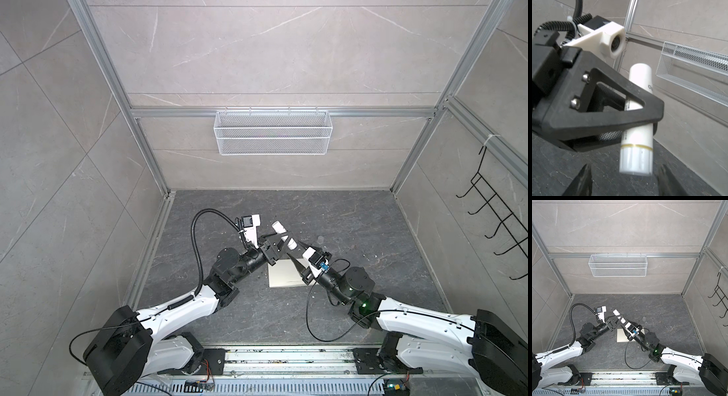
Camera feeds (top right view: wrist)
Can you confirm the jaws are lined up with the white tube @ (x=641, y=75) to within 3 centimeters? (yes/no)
no
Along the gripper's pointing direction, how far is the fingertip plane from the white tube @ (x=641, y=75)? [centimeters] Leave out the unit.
6.1
